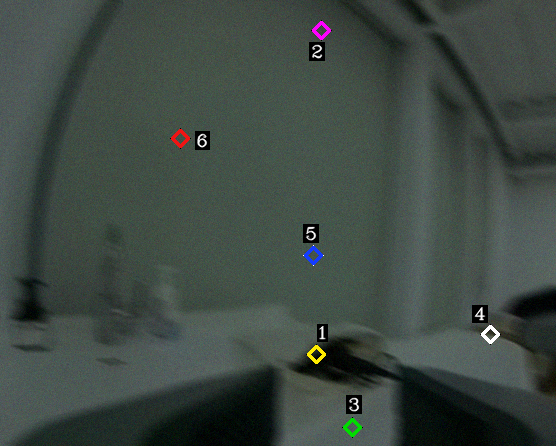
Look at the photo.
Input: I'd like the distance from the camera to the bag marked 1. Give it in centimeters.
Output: 43.9
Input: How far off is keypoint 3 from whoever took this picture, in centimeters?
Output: 28.6
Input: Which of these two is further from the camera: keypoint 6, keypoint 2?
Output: keypoint 2
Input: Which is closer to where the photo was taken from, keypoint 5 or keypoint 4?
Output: keypoint 5
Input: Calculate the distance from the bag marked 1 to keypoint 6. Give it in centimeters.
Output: 78.4
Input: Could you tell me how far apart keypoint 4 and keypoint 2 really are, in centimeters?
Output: 231.5
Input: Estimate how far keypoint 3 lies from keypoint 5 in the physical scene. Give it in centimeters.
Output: 80.8
